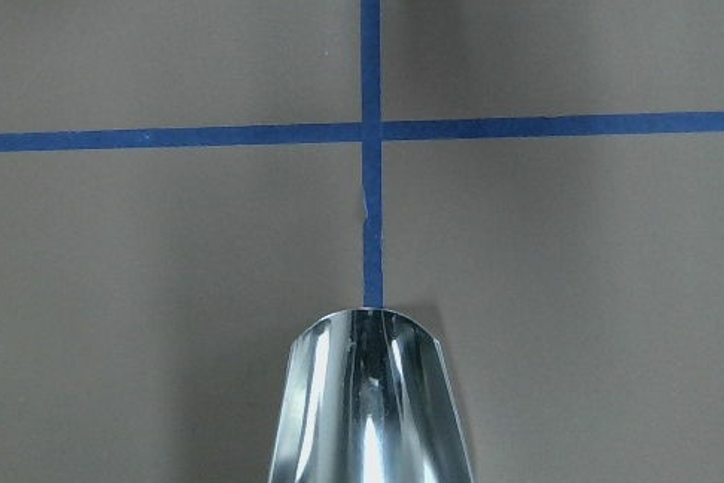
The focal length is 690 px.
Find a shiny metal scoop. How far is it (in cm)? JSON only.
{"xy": [371, 471], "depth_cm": 31.5}
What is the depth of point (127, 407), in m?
0.358
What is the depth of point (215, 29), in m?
0.364
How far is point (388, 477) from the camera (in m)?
0.314
